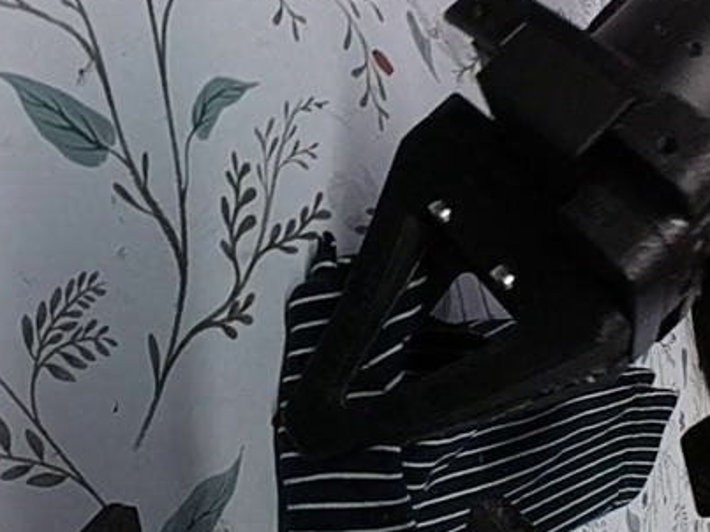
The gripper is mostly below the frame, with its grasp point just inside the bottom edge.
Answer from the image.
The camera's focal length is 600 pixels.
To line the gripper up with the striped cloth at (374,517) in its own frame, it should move 1.7 centimetres to the right and 3.0 centimetres down.
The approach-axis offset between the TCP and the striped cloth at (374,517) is 2.4 centimetres.
